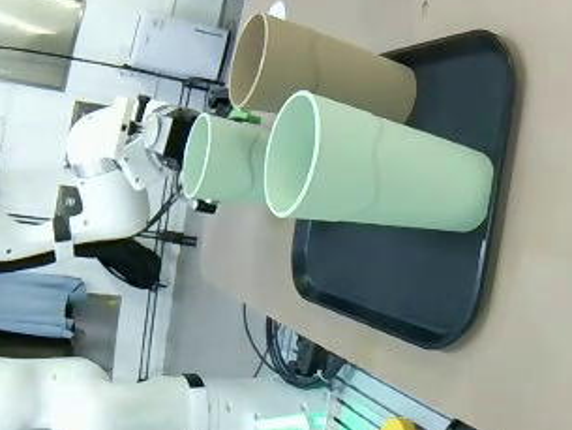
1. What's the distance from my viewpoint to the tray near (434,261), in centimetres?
55.8 centimetres.
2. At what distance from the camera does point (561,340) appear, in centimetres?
41.5 centimetres.
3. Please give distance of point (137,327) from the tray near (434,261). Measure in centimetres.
404.9 centimetres.
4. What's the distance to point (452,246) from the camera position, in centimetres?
53.9 centimetres.
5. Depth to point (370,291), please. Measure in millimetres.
645 millimetres.
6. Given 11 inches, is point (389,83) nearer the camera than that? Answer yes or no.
No.
